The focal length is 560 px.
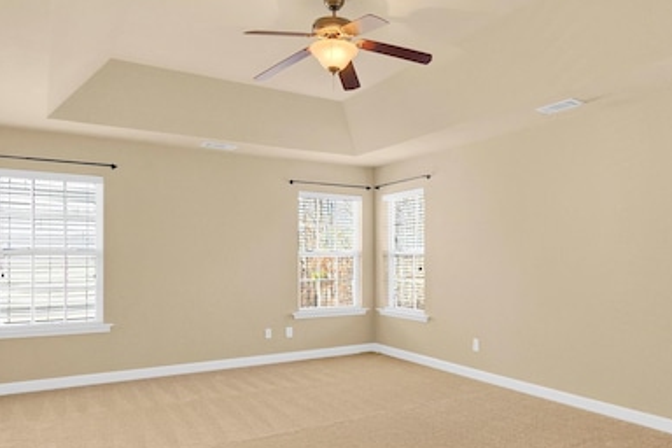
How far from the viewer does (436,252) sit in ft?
20.3

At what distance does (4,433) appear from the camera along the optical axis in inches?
165

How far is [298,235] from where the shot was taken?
6.84 metres

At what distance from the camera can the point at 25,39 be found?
337cm

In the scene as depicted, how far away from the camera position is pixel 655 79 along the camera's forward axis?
12.1 ft

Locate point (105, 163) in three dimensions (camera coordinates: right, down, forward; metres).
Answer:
(-2.27, -0.58, 5.88)

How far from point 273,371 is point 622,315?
3.65 meters

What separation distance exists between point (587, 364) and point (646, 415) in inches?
24.5

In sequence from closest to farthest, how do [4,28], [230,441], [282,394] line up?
[4,28] → [230,441] → [282,394]

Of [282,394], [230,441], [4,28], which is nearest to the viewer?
[4,28]

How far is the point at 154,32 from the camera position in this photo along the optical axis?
4.37 metres

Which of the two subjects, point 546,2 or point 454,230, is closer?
point 546,2

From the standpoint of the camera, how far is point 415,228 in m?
6.67

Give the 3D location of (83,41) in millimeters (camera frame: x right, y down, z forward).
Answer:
(-1518, -1096, 3670)

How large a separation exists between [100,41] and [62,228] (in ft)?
8.27

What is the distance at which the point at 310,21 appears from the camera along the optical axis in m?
4.14

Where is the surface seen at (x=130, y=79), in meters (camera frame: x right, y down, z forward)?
(-1.77, -1.24, 5.20)

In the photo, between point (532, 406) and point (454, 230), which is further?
point (454, 230)

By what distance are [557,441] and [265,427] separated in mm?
2120

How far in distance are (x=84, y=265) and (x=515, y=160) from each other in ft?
14.2

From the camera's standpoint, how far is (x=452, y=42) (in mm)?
4337

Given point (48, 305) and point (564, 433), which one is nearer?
point (564, 433)

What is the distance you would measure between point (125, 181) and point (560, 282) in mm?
4388
